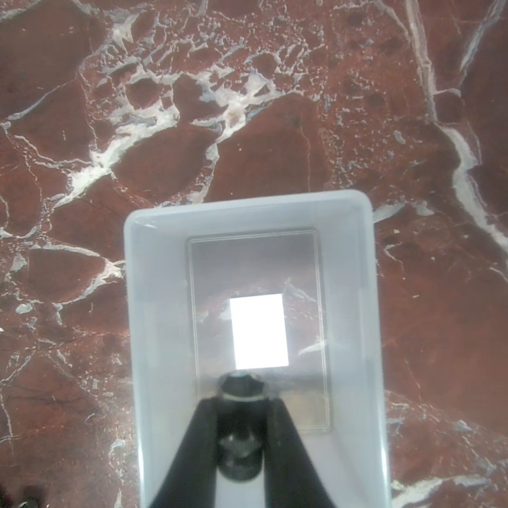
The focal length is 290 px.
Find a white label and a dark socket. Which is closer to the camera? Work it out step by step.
White label: at (260, 331), depth ≈ 19.5 cm
Dark socket: at (238, 444), depth ≈ 7.2 cm
Depths: 7.2 < 19.5
Closer to the camera: dark socket
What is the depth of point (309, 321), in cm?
19.2
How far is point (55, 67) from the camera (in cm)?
21.2
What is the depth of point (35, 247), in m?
0.213
